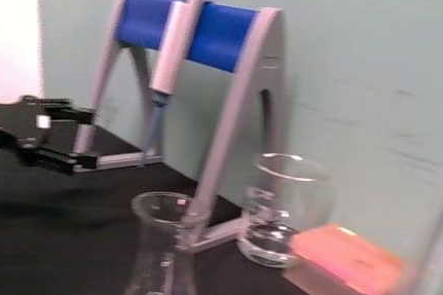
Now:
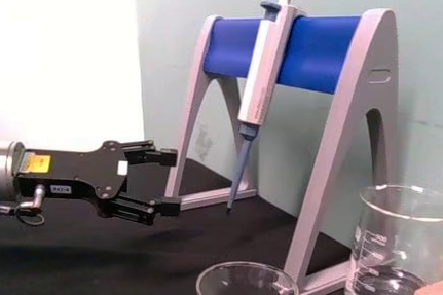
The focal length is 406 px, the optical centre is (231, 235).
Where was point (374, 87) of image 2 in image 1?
[267, 71]
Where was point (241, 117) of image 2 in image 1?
[152, 86]
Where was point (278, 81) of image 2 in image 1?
[187, 57]
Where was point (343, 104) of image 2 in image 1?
[242, 82]
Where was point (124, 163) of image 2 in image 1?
[45, 118]
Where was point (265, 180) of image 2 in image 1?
[169, 148]
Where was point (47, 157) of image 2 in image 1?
out of view
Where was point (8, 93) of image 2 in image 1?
out of view
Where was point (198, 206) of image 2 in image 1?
[108, 167]
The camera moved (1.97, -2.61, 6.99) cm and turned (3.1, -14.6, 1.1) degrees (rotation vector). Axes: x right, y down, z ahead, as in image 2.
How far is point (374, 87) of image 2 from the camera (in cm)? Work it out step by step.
Match in image 1: (267, 71)
Lens distortion: small
Without the rotation = (267, 71) rotated by (-3.1, 14.6, -1.1) degrees = (371, 86)
Shift in x = 371 − 374 = -3 px, too small to triangulate
Depth ≈ 35.4 cm
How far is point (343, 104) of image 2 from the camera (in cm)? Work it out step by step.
Match in image 1: (242, 82)
Lens distortion: small
Without the rotation = (242, 82) rotated by (-3.1, 14.6, -1.1) degrees = (344, 100)
Shift in y = 100 − 104 = -4 px, too small to triangulate
Depth ≈ 35.0 cm
